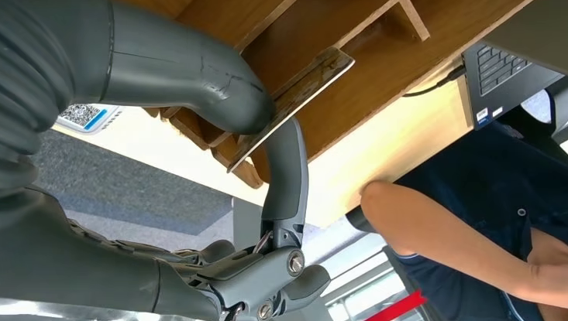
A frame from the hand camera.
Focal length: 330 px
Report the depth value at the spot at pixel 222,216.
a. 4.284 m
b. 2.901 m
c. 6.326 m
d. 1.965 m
d
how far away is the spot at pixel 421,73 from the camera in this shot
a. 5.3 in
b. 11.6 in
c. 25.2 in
a
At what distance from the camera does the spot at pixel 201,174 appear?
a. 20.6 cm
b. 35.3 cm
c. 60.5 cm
b
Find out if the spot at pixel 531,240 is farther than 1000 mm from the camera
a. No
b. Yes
a
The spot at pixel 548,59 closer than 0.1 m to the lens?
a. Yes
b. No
b
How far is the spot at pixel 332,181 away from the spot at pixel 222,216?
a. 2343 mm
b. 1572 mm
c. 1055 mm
b
